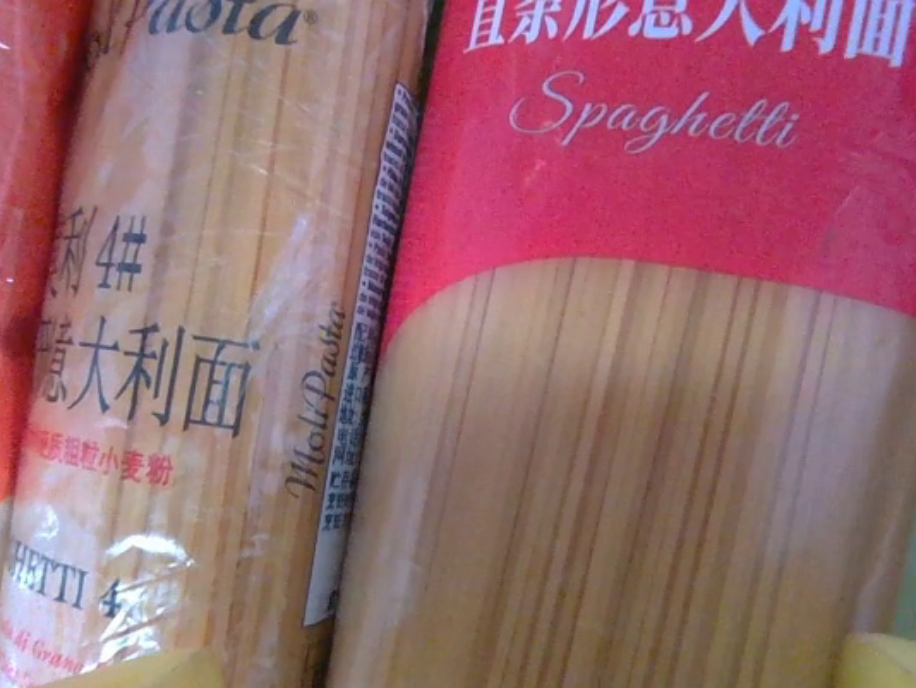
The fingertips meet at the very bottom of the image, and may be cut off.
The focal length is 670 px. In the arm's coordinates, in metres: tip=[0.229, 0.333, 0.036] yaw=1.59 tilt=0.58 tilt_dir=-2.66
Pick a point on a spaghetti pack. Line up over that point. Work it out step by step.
Spaghetti pack: pixel (203, 395)
Going straight down, the gripper lands at: (528, 674)
Error right in the picture ≈ -0.047 m
Error up in the picture ≈ 0.040 m
Picture right, in the arm's axes = (cos(yaw), sin(yaw)) = (cos(1.59), sin(1.59)) = (-0.019, 1.000)
Picture up, in the arm's axes = (-sin(yaw), cos(yaw)) = (-1.000, -0.019)
Move = error right * picture right + error up * picture up = -0.047 * (-0.019, 1.000) + 0.040 * (-1.000, -0.019) = (-0.039, -0.048) m
Goal = tip + move = (0.229, 0.333) + (-0.039, -0.048) = (0.190, 0.285) m
Distance to move = sqrt((-0.039)^2 + (-0.048)^2) = 0.062 m
Lined up to begin with (within 0.02 m)? 0.062 >= 0.02, so no
